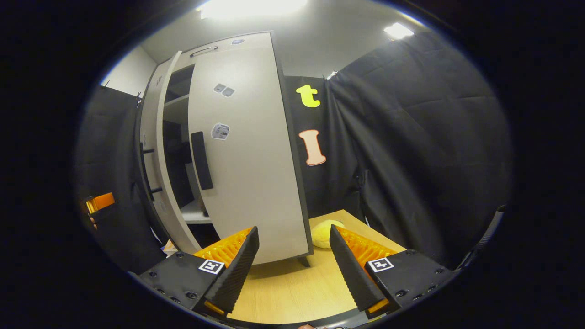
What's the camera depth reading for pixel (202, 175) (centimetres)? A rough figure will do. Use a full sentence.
The distance between the lens and pixel (202, 175) is 28 centimeters.
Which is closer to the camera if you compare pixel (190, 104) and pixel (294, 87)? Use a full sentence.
Weighing pixel (190, 104) against pixel (294, 87) for camera distance, the nearer is pixel (190, 104).
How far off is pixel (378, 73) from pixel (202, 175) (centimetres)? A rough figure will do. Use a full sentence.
The actual distance between pixel (202, 175) and pixel (378, 73) is close to 118 centimeters.
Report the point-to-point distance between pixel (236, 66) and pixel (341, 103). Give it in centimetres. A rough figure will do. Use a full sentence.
Measured in 3D, the distance from pixel (236, 66) to pixel (341, 103) is 111 centimeters.
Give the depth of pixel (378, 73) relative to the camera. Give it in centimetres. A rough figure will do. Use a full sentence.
Seen from the camera, pixel (378, 73) lies at a depth of 68 centimeters.
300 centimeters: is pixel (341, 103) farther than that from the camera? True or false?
False
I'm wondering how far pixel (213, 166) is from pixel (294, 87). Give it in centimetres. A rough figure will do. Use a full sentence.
In the real scene, pixel (294, 87) and pixel (213, 166) are separated by 117 centimeters, point to point.
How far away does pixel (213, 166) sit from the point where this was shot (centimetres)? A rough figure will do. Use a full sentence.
Pixel (213, 166) lies at roughly 30 centimeters from the camera.
